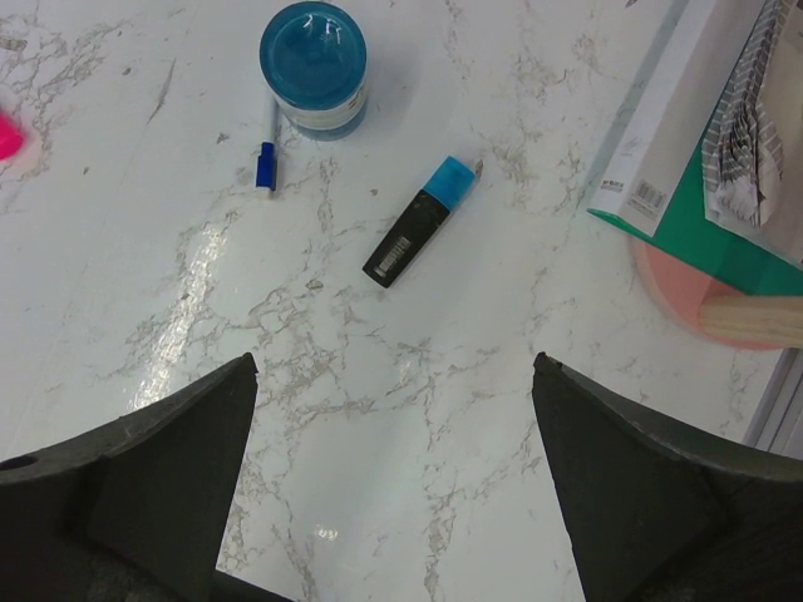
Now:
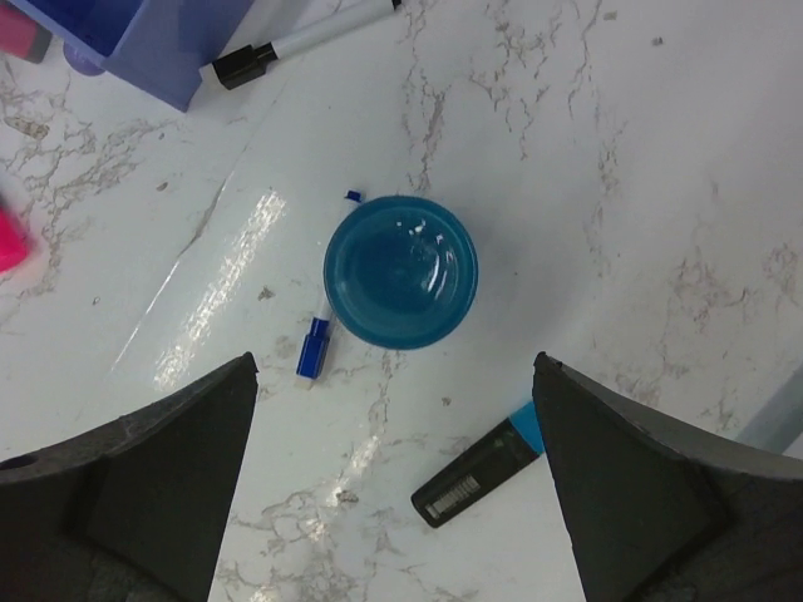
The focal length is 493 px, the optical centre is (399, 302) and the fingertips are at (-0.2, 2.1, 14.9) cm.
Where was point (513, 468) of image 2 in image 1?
[433, 224]
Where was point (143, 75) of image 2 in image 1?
out of view
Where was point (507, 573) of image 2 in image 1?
[448, 318]
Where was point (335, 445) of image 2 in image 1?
[296, 245]
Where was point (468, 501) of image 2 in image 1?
[405, 258]
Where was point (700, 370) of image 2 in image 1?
[550, 133]
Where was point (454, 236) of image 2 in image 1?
[348, 29]
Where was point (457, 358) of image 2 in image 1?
[376, 157]
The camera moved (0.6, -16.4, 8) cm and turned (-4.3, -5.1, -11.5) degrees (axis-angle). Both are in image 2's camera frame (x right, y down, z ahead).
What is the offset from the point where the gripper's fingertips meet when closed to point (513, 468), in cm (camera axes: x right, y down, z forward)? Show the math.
Match in image 1: (433, 224)
Lens distortion: small
Without the rotation = (433, 224) rotated by (4.3, 5.1, 11.5) degrees = (497, 198)
Disparity in y = 198 - 468 = -270 px
Pixels from centre = 198 - 302 = -104 px
Depth = (focal length * move down - pixels from centre * move ahead) / disparity = (493 * (-16.4) - (-104) * 8) / (-270) = (-8085.2 - (-832)) / (-270) = -7253.2 / (-270) = 26.9 cm
Right of the camera = (x - centre x) * depth / focal length = (513 - 399) * 26.9 / 493 = 6.2 cm
Down from the camera = (y - centre y) * depth / focal length = (468 - 302) * 26.9 / 493 = 9.1 cm
From the fingertips = (right, down, depth) - fingertips = (6.2, 9.1, 26.9) - (-0.2, 2.1, 14.9) = (6.4, 7.0, 12.0) cm
Between the fingers? no
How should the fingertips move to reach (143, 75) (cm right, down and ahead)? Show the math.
Match in image 1: out of view, so can't triangulate
Depth ~ 22.1 cm
Right of the camera ~ -11.6 cm
Down from the camera ~ -10.3 cm
From the fingertips = (right, down, depth) - fingertips = (-11.6, -10.3, 22.1) - (-0.2, 2.1, 14.9) = (-11.4, -12.4, 7.2) cm
Between the fingers? no
